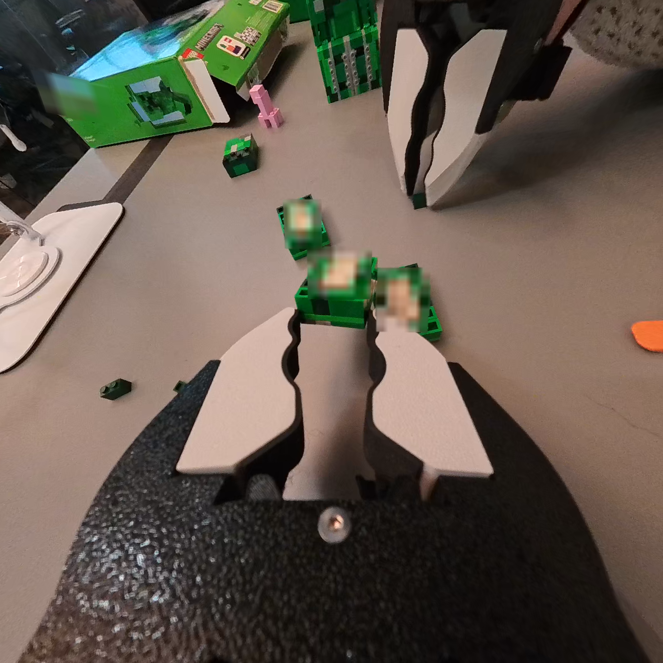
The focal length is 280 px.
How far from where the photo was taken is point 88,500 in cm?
17.3

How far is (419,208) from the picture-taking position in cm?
22.0

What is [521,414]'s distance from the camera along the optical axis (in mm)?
138

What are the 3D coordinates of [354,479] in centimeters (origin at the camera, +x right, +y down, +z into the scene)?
(1.2, 7.6, 14.3)

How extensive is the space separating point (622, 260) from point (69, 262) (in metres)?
0.48

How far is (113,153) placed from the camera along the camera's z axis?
444 millimetres

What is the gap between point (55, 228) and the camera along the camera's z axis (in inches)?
14.13

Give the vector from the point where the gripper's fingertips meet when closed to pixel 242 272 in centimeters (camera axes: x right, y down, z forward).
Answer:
(-7.6, -4.1, 9.3)

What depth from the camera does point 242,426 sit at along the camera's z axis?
7.1 centimetres

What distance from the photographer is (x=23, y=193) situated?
86.74 inches

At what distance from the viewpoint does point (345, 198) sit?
0.819ft

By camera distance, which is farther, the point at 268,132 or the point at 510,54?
the point at 268,132

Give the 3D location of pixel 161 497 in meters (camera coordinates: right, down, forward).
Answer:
(-0.035, 0.034, 0.057)

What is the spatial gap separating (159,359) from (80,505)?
0.326 feet

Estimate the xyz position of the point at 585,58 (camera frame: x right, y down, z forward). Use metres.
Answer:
(0.233, -0.250, 0.255)

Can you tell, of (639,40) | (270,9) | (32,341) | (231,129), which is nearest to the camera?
(639,40)

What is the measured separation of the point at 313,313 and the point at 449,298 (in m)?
0.10

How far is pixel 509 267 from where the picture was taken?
17.7 centimetres

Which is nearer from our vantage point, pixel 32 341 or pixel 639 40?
pixel 639 40

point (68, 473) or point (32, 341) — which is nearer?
point (68, 473)

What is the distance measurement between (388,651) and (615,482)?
0.458 feet

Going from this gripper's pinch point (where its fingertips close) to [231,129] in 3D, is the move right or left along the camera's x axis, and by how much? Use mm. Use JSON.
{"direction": "left", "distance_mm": 135}

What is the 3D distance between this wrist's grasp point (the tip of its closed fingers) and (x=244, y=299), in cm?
10.7

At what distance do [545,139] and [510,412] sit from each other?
225 mm

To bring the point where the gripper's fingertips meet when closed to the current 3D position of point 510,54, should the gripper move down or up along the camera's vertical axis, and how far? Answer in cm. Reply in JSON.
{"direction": "up", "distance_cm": 12.4}

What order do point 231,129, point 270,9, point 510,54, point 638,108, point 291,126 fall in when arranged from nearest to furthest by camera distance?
point 510,54 → point 638,108 → point 291,126 → point 231,129 → point 270,9

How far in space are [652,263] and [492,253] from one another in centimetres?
7.9
